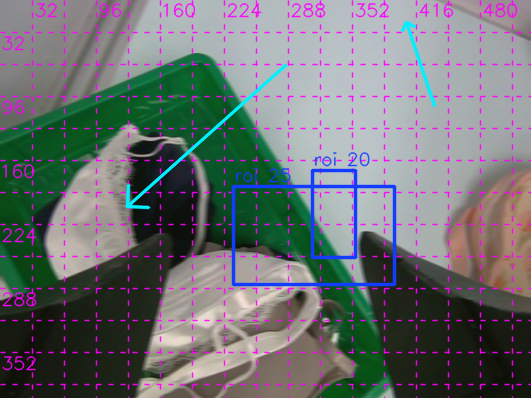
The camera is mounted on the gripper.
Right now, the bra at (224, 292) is 0.07 m from the gripper tips.
